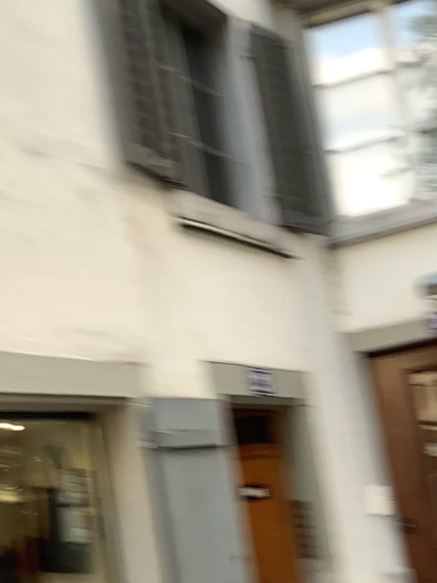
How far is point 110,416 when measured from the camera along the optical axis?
4711 mm

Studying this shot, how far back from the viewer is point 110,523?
15.4 ft

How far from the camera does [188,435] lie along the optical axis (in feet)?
15.8

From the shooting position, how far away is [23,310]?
4.14 meters

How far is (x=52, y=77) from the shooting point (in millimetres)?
4763
